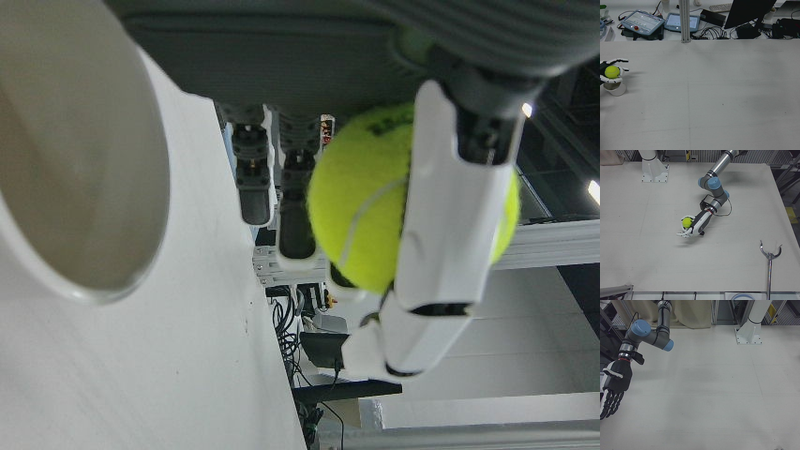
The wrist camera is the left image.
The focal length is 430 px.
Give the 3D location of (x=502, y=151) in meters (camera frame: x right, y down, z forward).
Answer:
(0.033, -0.012, 0.071)

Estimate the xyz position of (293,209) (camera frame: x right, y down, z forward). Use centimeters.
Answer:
(-0.3, -0.6, 17.6)

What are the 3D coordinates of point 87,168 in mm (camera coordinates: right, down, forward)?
(-83, -21, 168)

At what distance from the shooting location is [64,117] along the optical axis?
0.17 meters

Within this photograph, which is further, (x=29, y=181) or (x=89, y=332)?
(x=89, y=332)

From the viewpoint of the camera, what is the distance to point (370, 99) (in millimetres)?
93

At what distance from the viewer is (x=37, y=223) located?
15.7cm

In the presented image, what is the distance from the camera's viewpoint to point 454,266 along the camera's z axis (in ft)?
0.26

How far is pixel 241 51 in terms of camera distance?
8.1 centimetres

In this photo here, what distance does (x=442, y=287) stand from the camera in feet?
0.27

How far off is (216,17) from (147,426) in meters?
0.32

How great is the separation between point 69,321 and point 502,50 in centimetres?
25.5

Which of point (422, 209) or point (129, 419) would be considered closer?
point (422, 209)

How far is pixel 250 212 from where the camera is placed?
0.19m

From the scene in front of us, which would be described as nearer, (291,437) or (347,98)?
(347,98)

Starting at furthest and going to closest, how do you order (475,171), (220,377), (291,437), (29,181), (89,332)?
(291,437), (220,377), (89,332), (29,181), (475,171)

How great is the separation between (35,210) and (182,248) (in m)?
0.25

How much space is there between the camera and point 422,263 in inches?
3.21

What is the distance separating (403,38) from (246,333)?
595mm

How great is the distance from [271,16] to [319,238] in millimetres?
55

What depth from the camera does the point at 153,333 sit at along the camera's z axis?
34.1 cm

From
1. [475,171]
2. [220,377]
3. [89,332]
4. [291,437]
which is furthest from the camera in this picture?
[291,437]

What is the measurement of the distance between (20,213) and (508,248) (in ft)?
2.04
